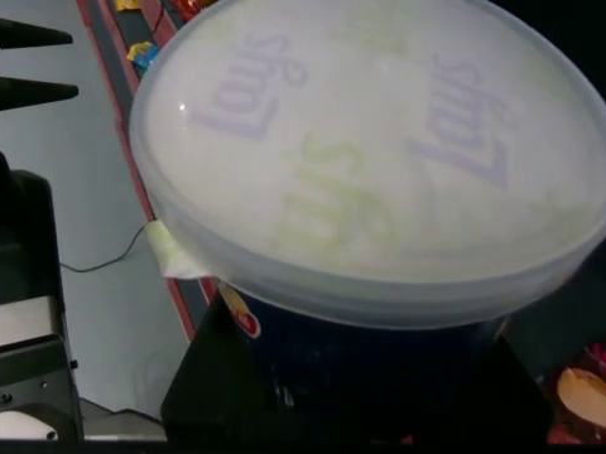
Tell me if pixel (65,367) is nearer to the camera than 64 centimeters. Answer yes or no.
yes
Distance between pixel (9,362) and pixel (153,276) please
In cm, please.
approximately 90 centimeters
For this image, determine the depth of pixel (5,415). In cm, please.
approximately 39 centimeters
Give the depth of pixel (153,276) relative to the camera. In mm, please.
approximately 1284 millimeters
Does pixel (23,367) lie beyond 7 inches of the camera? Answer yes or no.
yes
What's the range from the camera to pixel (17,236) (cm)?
approximately 47 centimeters
